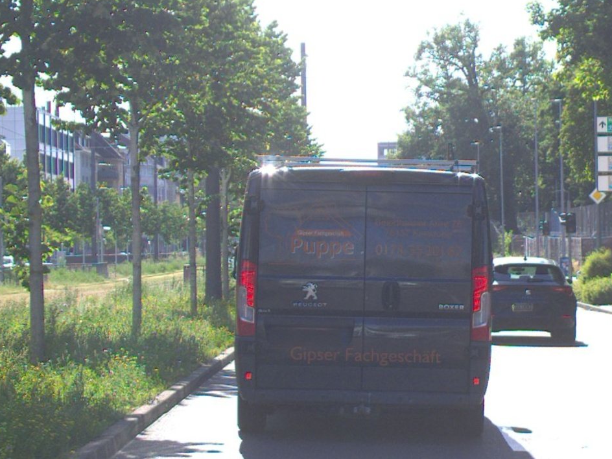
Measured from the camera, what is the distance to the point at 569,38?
5898 centimetres

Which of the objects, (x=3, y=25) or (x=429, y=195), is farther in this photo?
(x=3, y=25)

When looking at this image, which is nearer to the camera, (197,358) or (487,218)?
(487,218)

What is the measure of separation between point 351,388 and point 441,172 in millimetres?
1760

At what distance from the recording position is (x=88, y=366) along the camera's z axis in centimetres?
2188

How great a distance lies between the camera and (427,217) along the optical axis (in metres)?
16.8

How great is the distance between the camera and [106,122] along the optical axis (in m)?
32.8

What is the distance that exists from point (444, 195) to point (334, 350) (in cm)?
143

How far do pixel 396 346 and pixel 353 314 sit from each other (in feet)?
1.36

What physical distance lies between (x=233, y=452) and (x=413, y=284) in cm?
187

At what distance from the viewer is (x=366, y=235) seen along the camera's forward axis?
1682 centimetres

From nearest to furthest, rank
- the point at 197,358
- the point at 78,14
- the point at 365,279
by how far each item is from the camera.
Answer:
the point at 365,279 → the point at 78,14 → the point at 197,358

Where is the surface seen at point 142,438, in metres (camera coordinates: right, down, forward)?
(-1.23, 1.55, 16.63)

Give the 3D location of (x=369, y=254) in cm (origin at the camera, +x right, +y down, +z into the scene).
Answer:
(48, 19, 1681)

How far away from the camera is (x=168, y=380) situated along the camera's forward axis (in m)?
21.8

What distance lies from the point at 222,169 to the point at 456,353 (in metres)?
26.0

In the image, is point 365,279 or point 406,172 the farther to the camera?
point 406,172

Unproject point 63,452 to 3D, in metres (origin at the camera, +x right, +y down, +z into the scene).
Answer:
(-1.53, 1.40, 14.02)

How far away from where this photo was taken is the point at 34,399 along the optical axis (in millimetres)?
16104

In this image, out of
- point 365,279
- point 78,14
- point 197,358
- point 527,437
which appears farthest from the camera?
point 197,358

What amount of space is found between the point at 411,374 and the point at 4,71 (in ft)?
25.0

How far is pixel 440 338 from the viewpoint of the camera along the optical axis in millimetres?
16808

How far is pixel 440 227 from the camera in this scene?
16819 mm
